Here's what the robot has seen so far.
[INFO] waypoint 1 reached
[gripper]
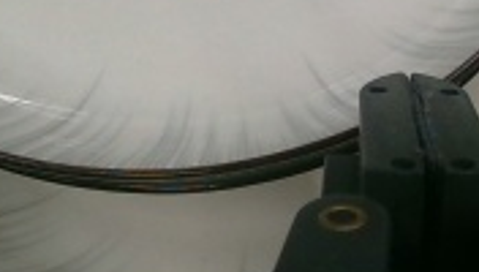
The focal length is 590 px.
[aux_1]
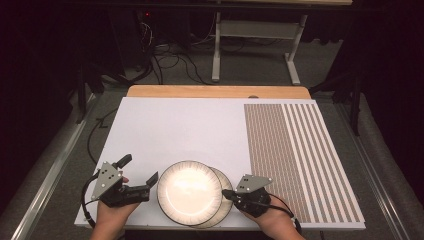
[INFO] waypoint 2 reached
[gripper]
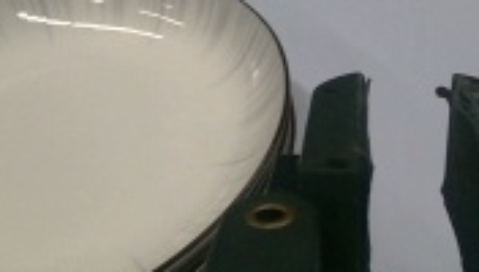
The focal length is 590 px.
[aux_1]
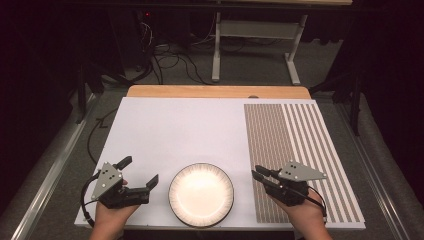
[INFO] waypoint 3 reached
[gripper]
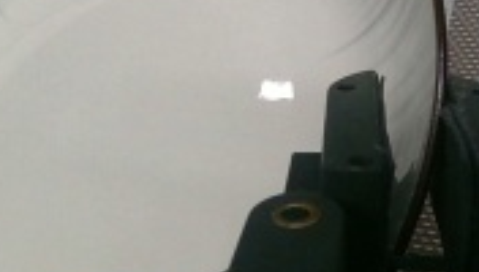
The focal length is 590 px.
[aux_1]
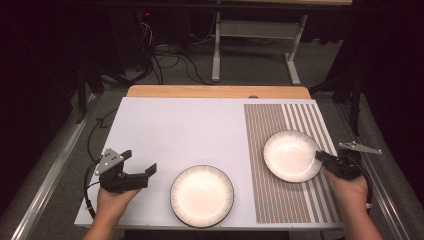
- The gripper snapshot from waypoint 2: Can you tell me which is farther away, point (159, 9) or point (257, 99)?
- point (159, 9)
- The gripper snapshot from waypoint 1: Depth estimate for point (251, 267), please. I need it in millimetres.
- Roughly 122 millimetres from the viewpoint.
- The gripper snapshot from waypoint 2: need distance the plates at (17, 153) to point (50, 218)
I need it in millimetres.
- About 39 millimetres.
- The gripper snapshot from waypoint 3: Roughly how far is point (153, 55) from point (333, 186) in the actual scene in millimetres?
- 109 millimetres or so.
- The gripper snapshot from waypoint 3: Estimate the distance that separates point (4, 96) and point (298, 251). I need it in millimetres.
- 148 millimetres
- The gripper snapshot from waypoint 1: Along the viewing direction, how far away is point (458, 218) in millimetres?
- About 72 millimetres.
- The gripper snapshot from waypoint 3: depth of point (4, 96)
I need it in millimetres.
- That's 190 millimetres.
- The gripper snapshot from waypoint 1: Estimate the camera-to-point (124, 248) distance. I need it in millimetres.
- Roughly 127 millimetres from the viewpoint.
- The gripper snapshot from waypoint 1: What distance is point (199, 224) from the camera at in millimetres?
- The camera is 131 millimetres from point (199, 224).
